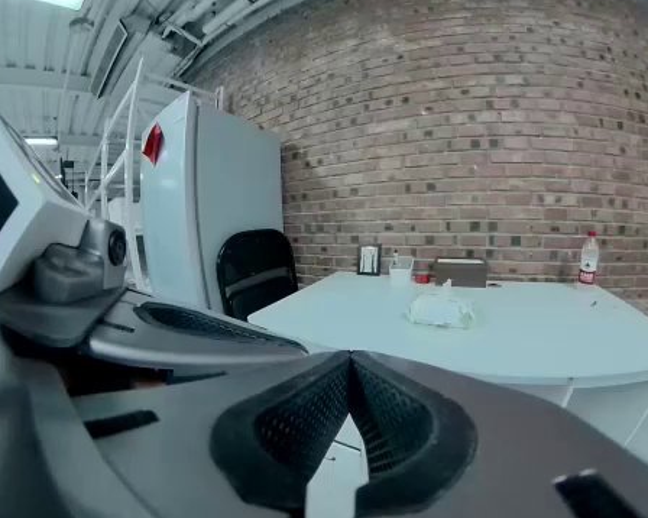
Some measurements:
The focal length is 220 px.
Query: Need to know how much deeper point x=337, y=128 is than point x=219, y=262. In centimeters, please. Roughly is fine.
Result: 19
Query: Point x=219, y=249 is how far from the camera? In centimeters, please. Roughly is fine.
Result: 82
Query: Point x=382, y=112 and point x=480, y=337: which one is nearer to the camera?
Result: point x=480, y=337
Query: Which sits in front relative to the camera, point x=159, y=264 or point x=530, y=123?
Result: point x=530, y=123
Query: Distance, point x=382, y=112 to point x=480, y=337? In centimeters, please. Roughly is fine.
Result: 98
